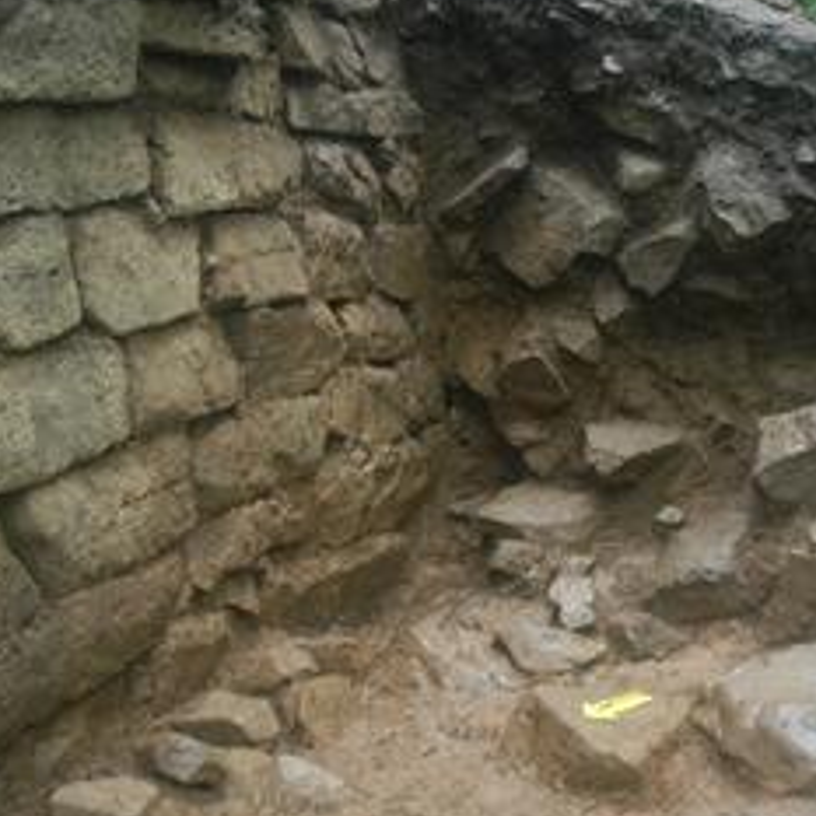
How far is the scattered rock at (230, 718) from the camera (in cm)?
292.4
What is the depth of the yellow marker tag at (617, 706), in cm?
314.2
